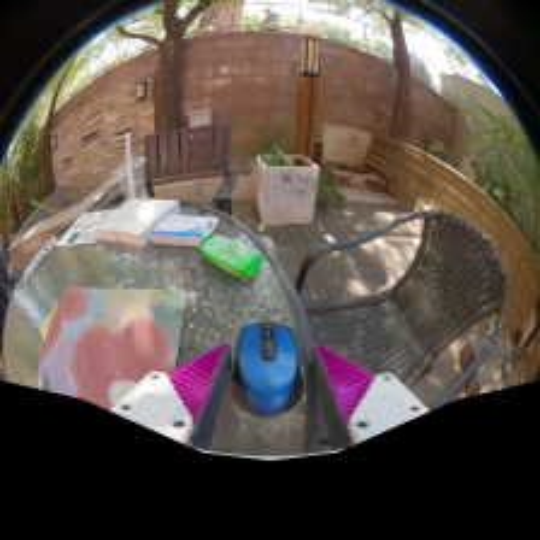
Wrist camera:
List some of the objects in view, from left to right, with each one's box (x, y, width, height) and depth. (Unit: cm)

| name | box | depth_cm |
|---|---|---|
| white book | [96, 200, 51, 41] | 31.0 |
| white book | [116, 198, 62, 48] | 30.7 |
| brown wooden bench | [145, 123, 94, 92] | 89.9 |
| white book | [152, 215, 67, 31] | 31.2 |
| green plastic packet | [200, 234, 63, 43] | 26.5 |
| blue computer mouse | [234, 323, 70, 92] | 15.0 |
| stone planter | [256, 154, 65, 73] | 150.3 |
| black wicker chair | [297, 210, 209, 197] | 66.6 |

